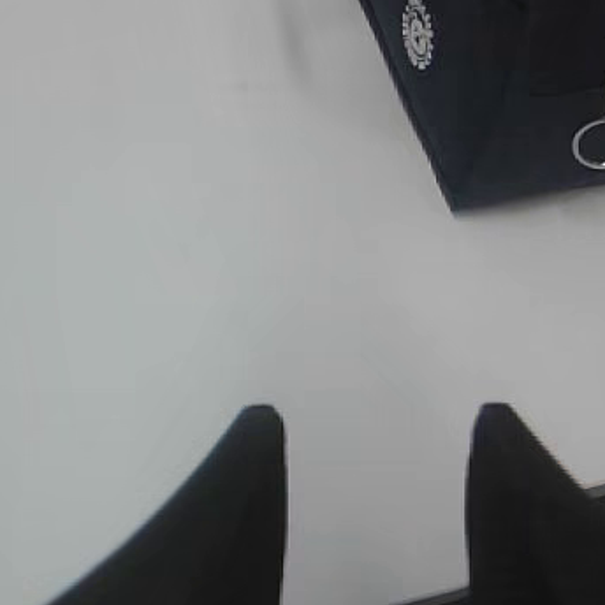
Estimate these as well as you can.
the bag at (537, 20) fingertip range - 0.18 m
